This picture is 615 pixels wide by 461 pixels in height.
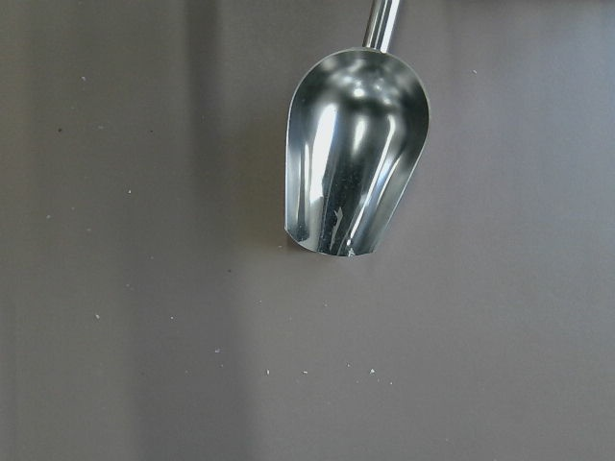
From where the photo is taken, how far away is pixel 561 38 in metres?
0.343

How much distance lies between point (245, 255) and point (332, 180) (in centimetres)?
9.0

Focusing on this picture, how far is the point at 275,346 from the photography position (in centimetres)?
34.3

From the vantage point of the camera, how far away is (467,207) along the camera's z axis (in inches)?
13.55

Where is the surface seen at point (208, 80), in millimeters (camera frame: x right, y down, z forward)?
(-77, -114, 339)

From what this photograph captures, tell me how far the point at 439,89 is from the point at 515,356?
216 mm

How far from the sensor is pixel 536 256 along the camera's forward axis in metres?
0.346

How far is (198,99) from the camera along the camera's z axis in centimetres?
33.9

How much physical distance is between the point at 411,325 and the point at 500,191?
12.4 cm

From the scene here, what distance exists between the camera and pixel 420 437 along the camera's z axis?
1.138 ft

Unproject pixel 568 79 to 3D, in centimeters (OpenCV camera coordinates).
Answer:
(20.1, -11.6, 34.4)

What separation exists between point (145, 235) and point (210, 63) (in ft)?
0.461

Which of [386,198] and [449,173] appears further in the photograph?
[449,173]

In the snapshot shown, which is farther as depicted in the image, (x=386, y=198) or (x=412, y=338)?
(x=412, y=338)

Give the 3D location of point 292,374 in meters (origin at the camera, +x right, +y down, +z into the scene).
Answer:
(-0.012, 0.112, 0.344)

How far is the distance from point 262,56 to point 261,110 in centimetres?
4.2

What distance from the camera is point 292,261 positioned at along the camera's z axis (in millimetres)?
342

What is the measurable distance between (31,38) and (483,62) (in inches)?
13.62

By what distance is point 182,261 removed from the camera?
34.1 cm

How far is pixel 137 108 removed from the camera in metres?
0.338
